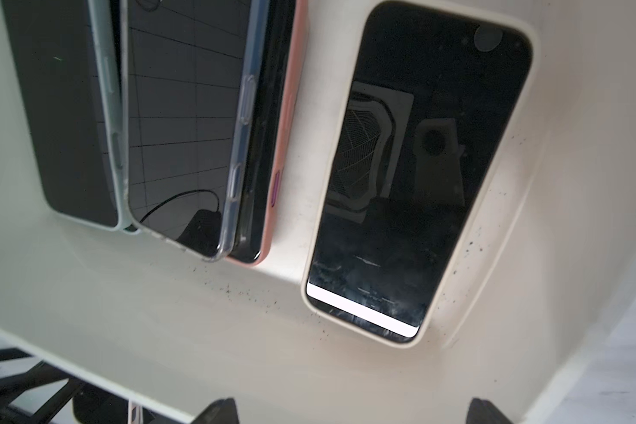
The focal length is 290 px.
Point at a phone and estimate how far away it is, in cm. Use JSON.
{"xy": [447, 65], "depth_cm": 11.7}
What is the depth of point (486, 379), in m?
0.144
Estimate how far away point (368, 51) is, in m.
0.125
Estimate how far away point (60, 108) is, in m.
0.185
